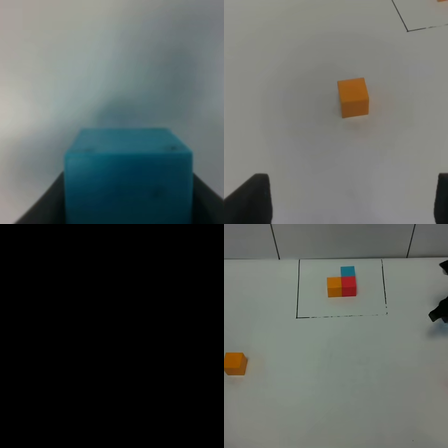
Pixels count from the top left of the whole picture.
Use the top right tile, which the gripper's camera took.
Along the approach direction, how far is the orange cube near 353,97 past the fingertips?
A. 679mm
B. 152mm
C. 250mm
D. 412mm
C.
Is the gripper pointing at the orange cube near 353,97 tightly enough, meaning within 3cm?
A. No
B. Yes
A.
